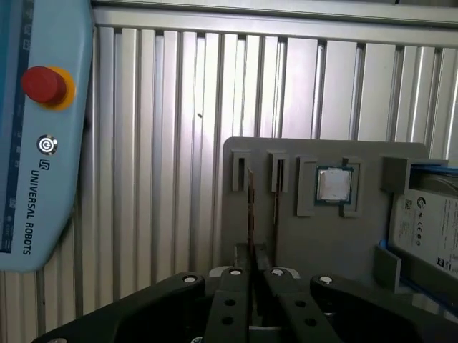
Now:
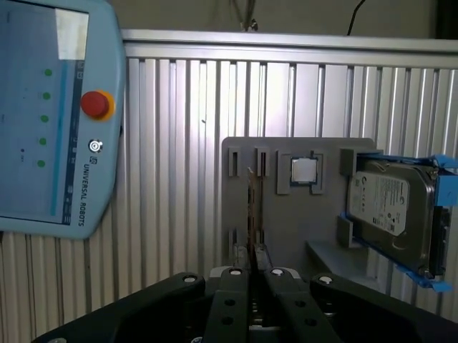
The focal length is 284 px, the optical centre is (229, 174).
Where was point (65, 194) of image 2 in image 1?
[6, 210]
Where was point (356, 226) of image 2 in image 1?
[404, 264]
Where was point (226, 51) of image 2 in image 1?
[233, 21]
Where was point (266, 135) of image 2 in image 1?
[283, 136]
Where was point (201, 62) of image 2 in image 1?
[198, 35]
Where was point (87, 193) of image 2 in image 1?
[36, 209]
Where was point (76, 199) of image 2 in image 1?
[21, 218]
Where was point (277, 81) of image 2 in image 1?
[300, 63]
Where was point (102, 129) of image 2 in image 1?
[57, 122]
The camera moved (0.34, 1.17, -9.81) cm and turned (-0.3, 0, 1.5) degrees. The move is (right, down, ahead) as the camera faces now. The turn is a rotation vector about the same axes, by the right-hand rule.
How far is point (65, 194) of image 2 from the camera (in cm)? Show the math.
In image 1: (6, 210)
Lens distortion: small
With the camera's turn undone = (6, 210) rotated by (0.3, 0, -1.5) degrees = (7, 214)
Parallax in x = 7 - 65 = -58 px
Pixels from centre = 7 - 229 = -222 px
Depth = (focal length * move right - pixels from centre * move ahead) / parallax = (284 * 0.34 - (-222) * (-9.81)) / (-58) = (96.56 - 2177.82) / (-58) = -2081.26 / (-58) = 35.9 cm
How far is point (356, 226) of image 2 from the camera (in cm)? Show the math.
In image 1: (404, 264)
Lens distortion: small
With the camera's turn undone = (404, 264) rotated by (0.3, 0, -1.5) degrees = (406, 258)
Parallax in x = 406 - 356 = 50 px
Pixels from centre = 406 - 229 = 177 px
Depth = (focal length * move right - pixels from centre * move ahead) / parallax = (284 * 0.34 - 177 * (-9.81)) / 50 = (96.56 - (-1736.37)) / 50 = 1832.93 / 50 = 36.7 cm
